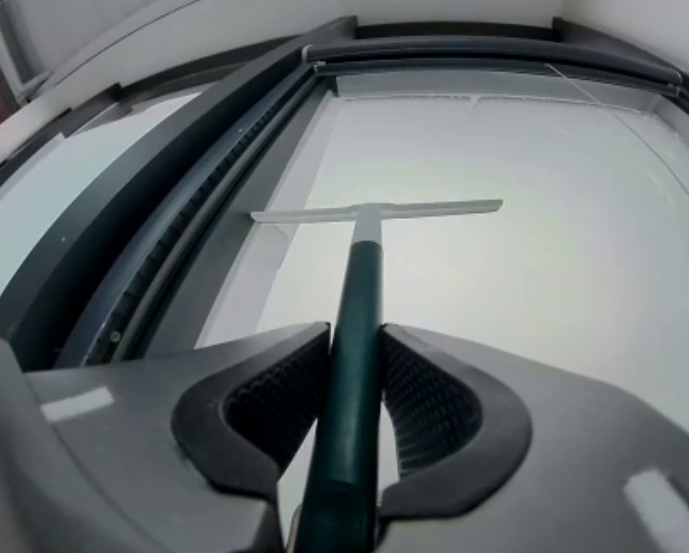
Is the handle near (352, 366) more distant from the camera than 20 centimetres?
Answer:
no
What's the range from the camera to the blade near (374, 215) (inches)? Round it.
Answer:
6 inches
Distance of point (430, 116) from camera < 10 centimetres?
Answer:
no
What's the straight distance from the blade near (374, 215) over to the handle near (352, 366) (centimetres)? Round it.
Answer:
9 centimetres
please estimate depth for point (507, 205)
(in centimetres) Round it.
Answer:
23 centimetres
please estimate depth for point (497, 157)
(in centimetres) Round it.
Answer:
27 centimetres
